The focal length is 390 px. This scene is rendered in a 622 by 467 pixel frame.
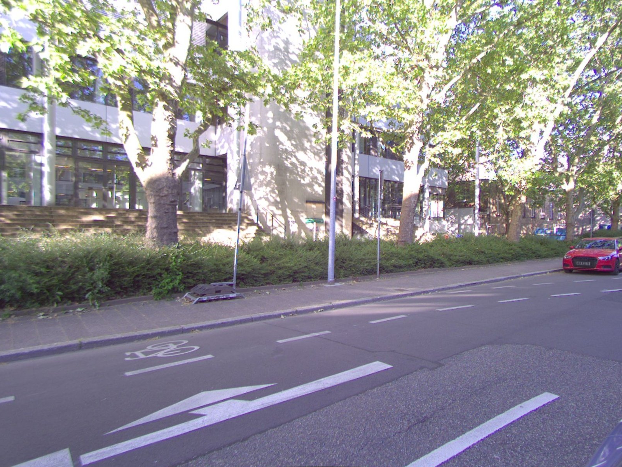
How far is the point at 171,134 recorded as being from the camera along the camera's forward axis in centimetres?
860

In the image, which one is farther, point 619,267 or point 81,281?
point 619,267

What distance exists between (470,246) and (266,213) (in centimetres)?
962

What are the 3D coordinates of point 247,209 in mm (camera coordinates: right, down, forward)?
(-3195, -1143, 19408)

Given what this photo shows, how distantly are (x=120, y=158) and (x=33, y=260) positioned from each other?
2194 cm

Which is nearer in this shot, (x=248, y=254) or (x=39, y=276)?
(x=39, y=276)

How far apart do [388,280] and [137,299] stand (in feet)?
21.8

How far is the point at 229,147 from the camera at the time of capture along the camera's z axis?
20.8 meters

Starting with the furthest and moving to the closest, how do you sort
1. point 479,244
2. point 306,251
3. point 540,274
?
1. point 479,244
2. point 540,274
3. point 306,251

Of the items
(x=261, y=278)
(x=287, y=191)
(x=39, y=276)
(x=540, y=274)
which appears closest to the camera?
(x=39, y=276)

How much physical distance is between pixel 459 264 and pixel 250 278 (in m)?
9.19

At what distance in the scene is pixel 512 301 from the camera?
27.9 ft

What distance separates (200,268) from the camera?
8547mm

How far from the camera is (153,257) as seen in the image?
792 centimetres

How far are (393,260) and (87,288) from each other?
28.1ft

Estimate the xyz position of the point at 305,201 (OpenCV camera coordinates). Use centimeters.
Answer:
(-25, -162, 2025)

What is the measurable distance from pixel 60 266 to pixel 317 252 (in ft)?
20.9

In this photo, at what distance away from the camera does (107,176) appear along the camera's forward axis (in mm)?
19175

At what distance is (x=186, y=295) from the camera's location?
8.14 metres

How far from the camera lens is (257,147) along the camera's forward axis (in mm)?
19151

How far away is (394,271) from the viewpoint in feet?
41.0

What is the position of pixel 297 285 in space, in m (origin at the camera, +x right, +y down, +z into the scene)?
(-0.34, 1.29, 10.03)

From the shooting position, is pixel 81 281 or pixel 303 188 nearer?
pixel 81 281
